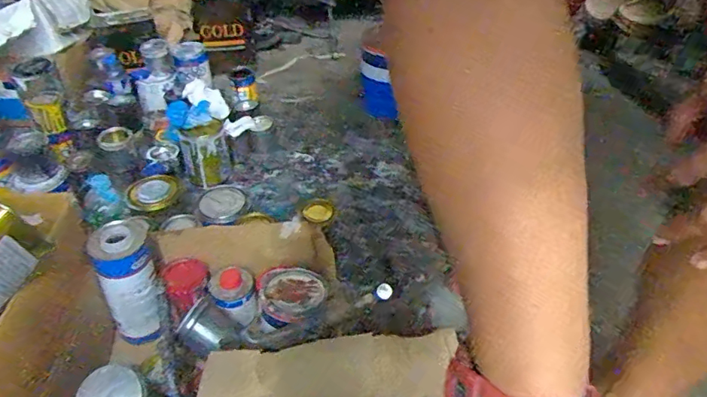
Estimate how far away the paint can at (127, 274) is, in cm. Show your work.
Endpoints: (110, 222), (150, 341)
Real span ≈ 19.8 cm
Span in pixels = sqrt((150 - 110)^2 + (341 - 222)^2) = 126 px
Focal length ≈ 510 px
Depth = focal length * real span / span in pixels = 510 * 19.8 / 126 = 80.1 cm
